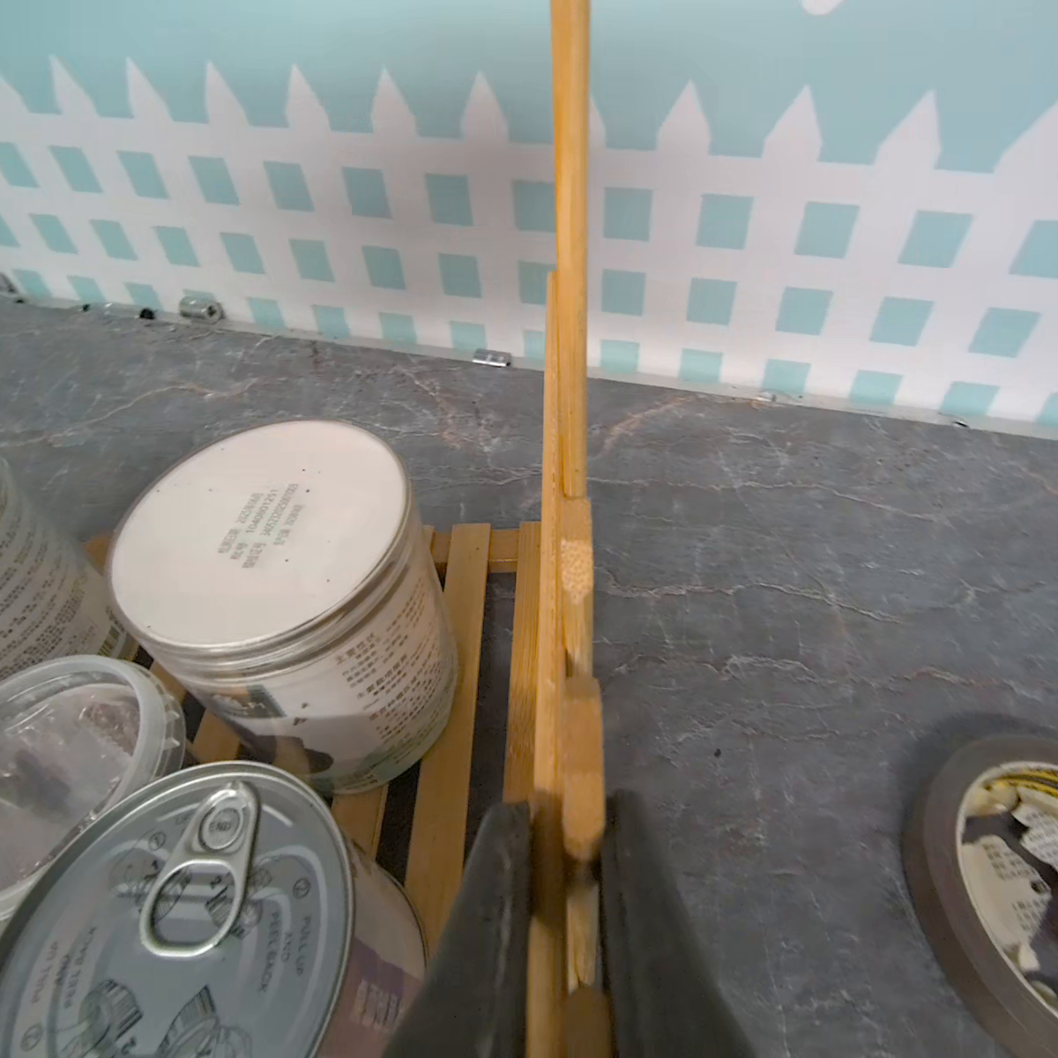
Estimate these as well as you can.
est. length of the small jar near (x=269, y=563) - 12.5 centimeters
